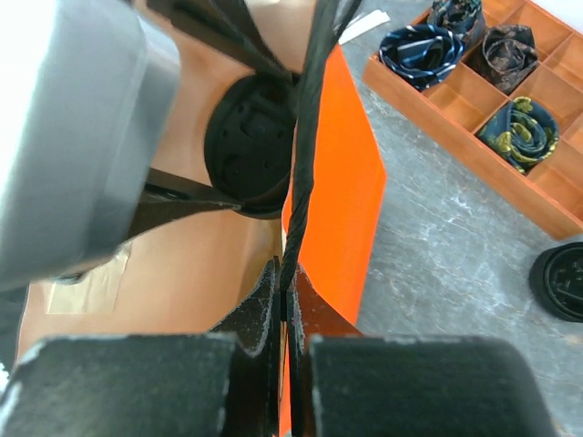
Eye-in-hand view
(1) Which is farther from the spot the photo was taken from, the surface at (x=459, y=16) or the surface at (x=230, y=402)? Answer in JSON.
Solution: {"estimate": "surface at (x=459, y=16)"}
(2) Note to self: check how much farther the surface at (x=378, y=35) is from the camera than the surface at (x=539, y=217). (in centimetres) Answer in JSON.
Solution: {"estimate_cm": 10.6}
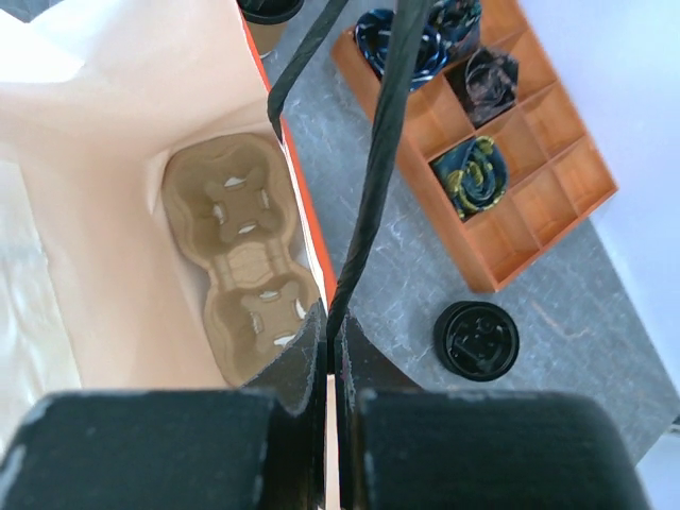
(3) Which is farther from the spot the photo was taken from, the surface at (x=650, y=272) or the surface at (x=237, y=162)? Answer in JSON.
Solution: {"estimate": "surface at (x=650, y=272)"}
